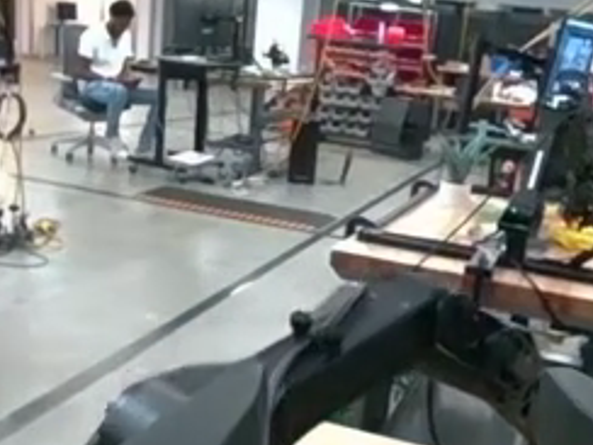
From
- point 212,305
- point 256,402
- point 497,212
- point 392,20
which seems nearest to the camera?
point 256,402

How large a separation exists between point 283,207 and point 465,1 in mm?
1973

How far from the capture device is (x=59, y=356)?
322.0 cm

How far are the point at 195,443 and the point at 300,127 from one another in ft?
19.289

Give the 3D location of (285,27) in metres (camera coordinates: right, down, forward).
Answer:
(-0.070, -1.448, 6.007)

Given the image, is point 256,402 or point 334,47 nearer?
point 256,402

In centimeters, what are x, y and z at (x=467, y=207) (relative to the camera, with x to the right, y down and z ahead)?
(50.5, -4.2, 229.2)

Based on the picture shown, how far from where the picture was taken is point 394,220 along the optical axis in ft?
7.314

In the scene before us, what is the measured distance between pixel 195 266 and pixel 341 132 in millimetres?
1977

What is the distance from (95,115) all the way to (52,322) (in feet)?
8.625

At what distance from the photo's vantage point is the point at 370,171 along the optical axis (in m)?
6.368

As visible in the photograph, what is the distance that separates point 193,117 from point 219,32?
665 millimetres

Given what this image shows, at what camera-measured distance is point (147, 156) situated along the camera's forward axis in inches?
238.41

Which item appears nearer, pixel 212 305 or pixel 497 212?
pixel 497 212

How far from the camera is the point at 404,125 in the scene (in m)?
5.953

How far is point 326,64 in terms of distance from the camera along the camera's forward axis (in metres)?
5.864

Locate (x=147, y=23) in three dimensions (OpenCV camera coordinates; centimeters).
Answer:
(-109.1, -146.3, 598.4)

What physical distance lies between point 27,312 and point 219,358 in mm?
963

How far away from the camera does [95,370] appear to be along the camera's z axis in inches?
122.80

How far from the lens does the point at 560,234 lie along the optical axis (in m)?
2.002

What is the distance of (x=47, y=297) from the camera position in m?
3.817

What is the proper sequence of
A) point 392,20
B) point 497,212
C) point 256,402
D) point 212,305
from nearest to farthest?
point 256,402 < point 497,212 < point 212,305 < point 392,20
